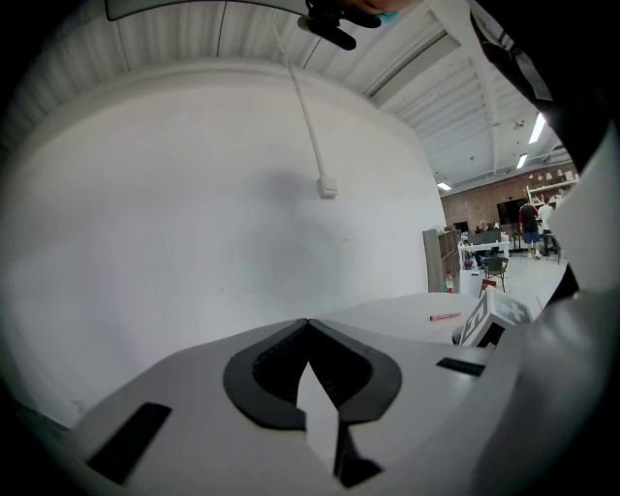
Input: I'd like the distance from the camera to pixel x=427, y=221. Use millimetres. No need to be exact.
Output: It's roughly 1217 millimetres from the lens.
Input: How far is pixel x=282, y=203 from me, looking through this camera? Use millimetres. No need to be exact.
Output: Maybe 590 millimetres.
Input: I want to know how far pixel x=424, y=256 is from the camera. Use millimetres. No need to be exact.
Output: Roughly 1111 millimetres from the viewpoint.
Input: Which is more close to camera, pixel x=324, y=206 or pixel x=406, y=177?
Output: Pixel x=324, y=206 is closer.
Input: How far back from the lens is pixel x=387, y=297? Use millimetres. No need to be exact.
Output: 817 millimetres or so.
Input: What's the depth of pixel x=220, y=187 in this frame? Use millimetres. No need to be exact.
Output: I'd say 489 millimetres.
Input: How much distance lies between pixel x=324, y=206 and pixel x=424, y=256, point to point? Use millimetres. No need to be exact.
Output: 1094 millimetres
